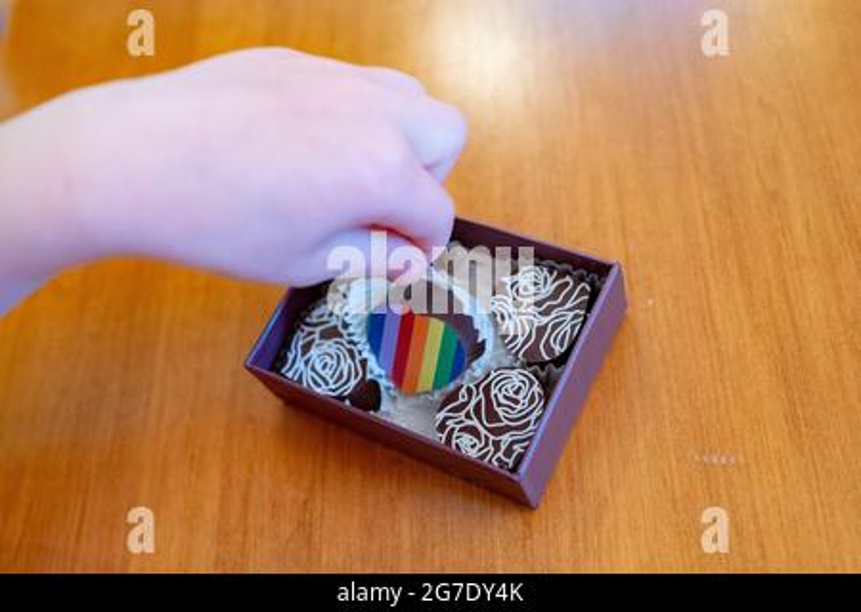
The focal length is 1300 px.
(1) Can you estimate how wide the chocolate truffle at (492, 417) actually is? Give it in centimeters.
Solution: 3.7
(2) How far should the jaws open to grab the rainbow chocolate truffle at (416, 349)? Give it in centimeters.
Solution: 3.5
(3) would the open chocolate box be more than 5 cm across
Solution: yes
